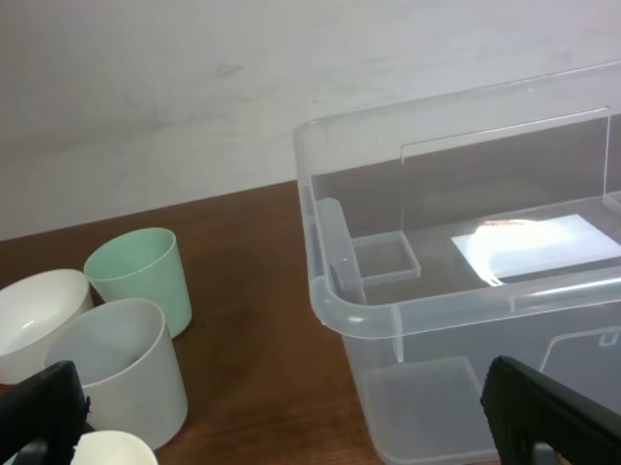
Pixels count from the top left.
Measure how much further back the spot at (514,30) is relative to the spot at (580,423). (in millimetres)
Approximately 494 mm
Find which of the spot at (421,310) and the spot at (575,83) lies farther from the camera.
The spot at (575,83)
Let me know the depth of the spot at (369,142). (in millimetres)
Approximately 386 mm
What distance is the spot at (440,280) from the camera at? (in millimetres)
Approximately 372 mm
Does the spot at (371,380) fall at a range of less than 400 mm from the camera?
Yep
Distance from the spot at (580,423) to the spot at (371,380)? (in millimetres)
Approximately 128 mm
